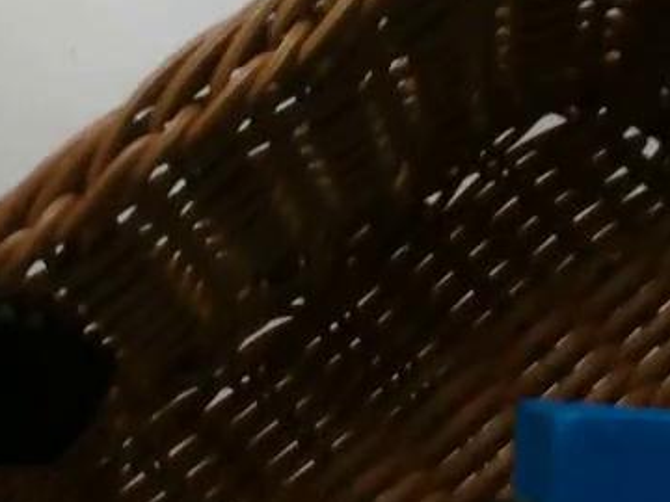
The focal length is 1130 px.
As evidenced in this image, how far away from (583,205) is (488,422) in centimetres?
6.5

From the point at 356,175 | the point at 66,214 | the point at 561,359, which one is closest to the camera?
the point at 66,214

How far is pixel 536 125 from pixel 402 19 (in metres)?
0.096

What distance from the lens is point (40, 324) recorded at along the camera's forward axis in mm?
186

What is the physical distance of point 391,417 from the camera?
28.6 cm

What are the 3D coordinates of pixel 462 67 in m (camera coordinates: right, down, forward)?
(0.028, -0.041, 0.254)

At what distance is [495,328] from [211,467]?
8.1 cm

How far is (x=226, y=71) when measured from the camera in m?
0.203

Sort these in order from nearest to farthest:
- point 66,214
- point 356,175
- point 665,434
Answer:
point 665,434, point 66,214, point 356,175

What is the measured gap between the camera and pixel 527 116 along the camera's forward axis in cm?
29.7

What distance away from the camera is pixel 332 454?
0.929 feet

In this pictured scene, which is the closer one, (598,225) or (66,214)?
(66,214)

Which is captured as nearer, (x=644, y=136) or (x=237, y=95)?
(x=237, y=95)

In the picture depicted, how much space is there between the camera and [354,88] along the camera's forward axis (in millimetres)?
227

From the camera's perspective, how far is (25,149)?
407mm

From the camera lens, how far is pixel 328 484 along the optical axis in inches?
11.06

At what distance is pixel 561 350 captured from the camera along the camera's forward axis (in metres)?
0.289

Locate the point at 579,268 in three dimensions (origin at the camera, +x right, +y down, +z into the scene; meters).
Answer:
(0.064, 0.005, 0.297)

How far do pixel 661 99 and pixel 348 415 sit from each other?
0.370 ft

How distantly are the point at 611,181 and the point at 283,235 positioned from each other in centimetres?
10.0

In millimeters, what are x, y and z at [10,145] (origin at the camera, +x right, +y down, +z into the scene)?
(-116, -37, 408)

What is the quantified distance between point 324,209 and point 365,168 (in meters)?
0.013

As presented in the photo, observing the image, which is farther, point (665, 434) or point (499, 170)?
point (499, 170)
